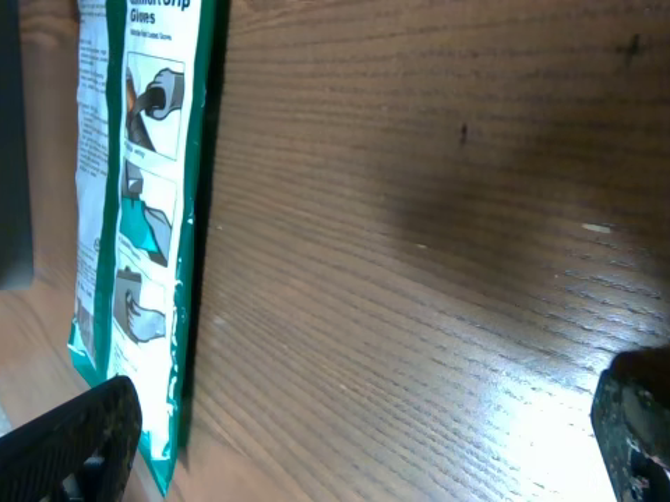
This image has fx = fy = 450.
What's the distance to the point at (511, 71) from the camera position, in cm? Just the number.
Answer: 10.2
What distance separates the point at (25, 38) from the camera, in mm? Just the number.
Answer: 367
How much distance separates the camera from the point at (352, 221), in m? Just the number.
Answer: 0.141
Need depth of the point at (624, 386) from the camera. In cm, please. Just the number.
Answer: 8.0
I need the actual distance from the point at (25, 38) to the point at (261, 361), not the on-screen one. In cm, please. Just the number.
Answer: 35.3
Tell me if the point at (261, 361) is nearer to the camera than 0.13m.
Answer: No.
